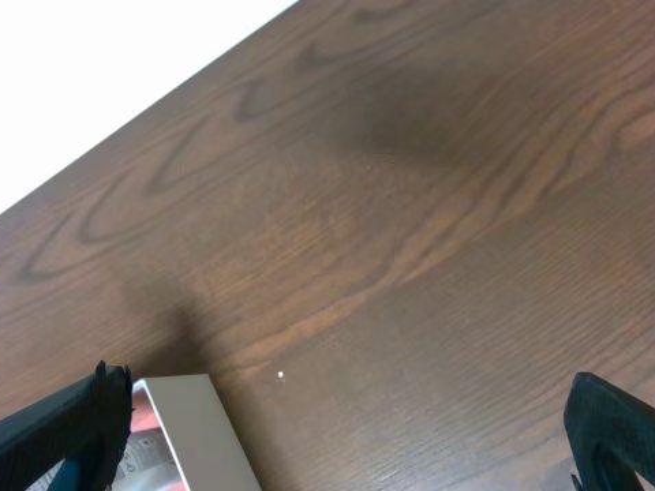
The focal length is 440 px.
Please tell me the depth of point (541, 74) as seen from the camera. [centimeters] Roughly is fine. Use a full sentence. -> The range from the camera to point (541, 74) is 40 cm.
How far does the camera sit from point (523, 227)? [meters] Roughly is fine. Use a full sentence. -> The estimated depth of point (523, 227) from the camera is 0.38 m.
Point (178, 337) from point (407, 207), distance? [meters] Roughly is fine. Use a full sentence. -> A straight line from point (178, 337) to point (407, 207) would be 0.27 m long.
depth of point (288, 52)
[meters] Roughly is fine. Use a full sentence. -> From where the picture was taken, point (288, 52) is about 0.51 m away.
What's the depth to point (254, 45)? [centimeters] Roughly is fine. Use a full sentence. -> Looking through the camera, point (254, 45) is about 53 cm away.
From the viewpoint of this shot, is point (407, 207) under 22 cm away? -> no
